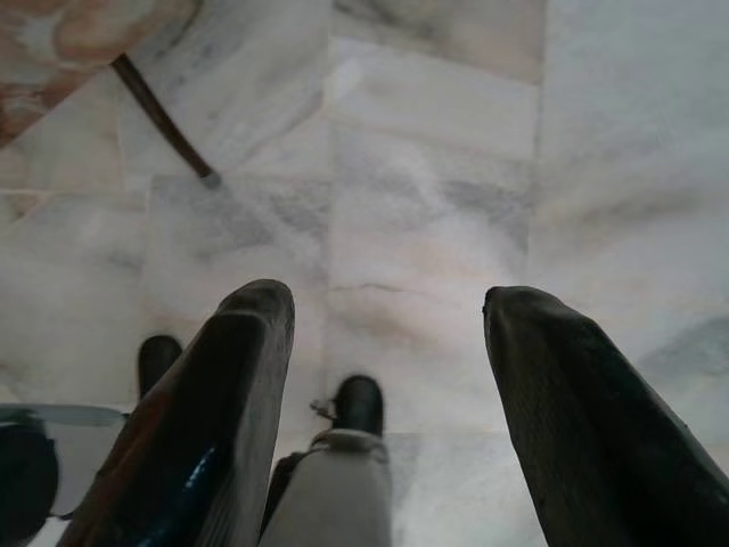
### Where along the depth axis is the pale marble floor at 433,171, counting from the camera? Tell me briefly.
Its depth is about 0.669 metres.

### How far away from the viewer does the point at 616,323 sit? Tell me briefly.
Roughly 0.650 metres from the viewpoint.

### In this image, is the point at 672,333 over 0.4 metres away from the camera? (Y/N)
Y

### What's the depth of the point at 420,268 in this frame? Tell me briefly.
The camera is 0.661 metres from the point at 420,268.

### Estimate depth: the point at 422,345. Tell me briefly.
About 0.655 metres from the camera.

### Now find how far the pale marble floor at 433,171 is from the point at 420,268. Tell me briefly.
~0.142 metres

